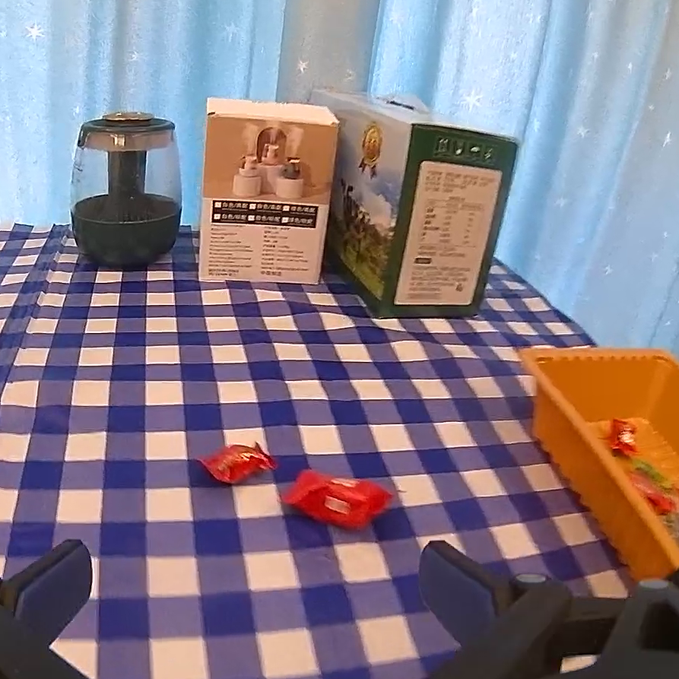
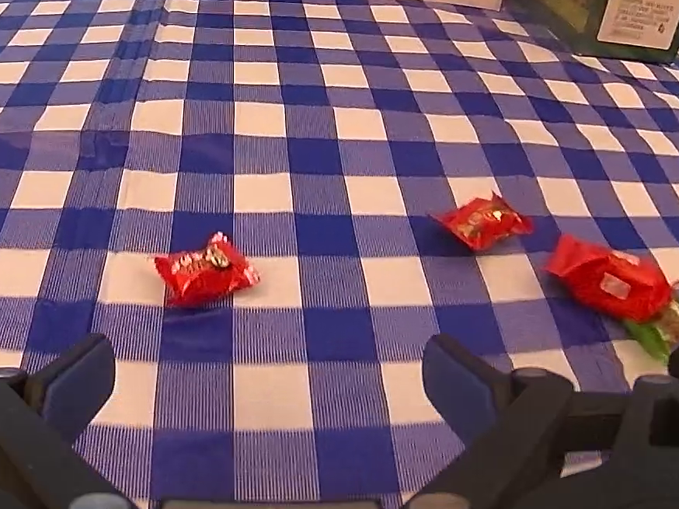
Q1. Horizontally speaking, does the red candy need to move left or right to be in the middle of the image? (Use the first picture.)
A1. Left.

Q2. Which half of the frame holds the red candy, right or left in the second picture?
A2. Left.

